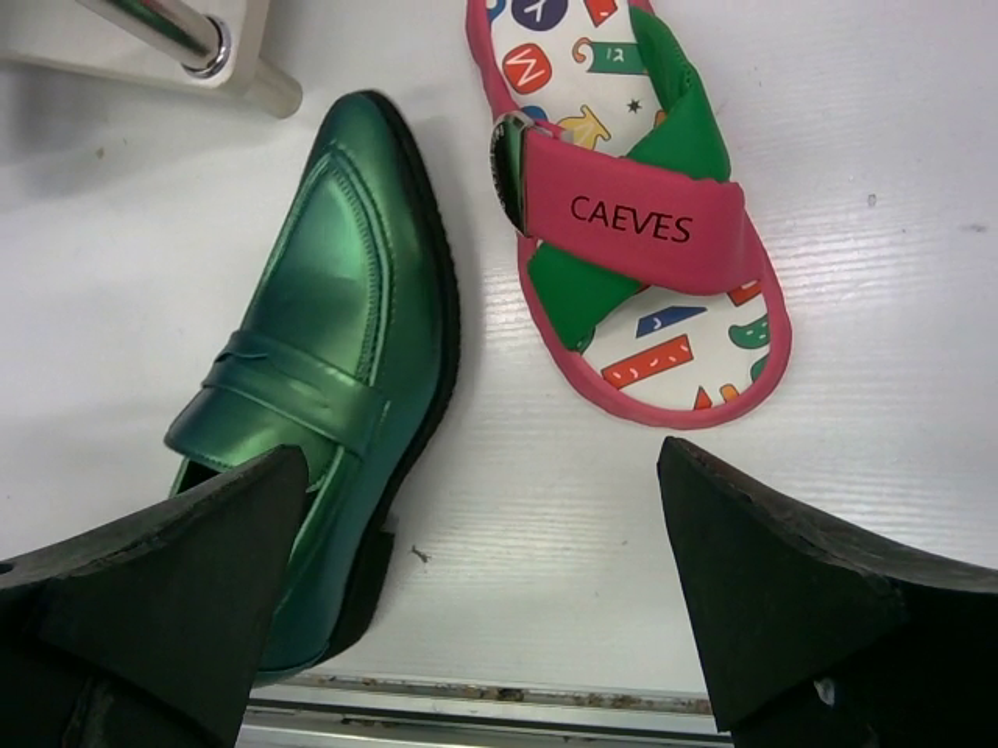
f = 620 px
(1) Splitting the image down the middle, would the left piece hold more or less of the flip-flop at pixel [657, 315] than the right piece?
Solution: less
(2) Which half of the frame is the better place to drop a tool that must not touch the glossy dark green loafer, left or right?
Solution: right
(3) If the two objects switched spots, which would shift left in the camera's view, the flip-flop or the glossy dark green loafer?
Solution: the flip-flop
